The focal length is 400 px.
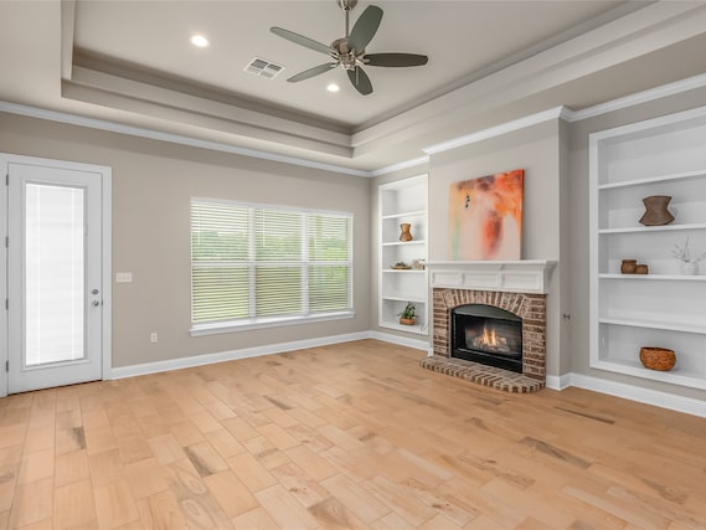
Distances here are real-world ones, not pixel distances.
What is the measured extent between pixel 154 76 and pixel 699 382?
602cm

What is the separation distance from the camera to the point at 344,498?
7.50ft

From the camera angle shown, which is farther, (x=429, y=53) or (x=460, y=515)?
(x=429, y=53)

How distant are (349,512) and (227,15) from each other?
3595mm

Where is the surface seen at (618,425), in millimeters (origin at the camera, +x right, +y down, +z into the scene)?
(2216, 1334, 3223)

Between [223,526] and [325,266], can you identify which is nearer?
[223,526]

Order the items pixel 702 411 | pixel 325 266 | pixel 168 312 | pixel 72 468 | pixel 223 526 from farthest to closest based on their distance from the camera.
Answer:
pixel 325 266 → pixel 168 312 → pixel 702 411 → pixel 72 468 → pixel 223 526

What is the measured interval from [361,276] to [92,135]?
4240 millimetres

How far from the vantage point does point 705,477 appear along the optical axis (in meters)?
2.43

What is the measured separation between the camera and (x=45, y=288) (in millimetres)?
4319

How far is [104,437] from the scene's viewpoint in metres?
3.16

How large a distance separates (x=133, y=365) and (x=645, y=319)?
223 inches

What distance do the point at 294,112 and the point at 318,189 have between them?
1.45m

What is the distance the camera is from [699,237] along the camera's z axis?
11.8ft

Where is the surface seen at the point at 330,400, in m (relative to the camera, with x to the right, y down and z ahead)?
(-0.21, 1.33, 3.90)

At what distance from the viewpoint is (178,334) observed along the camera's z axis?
515cm

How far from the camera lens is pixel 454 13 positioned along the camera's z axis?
3.09 m

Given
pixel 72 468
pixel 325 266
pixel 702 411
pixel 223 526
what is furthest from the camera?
pixel 325 266

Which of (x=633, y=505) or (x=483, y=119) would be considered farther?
(x=483, y=119)

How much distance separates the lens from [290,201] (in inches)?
241

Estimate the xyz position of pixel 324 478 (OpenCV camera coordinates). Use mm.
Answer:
(-176, 1340, 2497)

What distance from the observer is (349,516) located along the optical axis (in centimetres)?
212

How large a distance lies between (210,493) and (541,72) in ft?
13.9
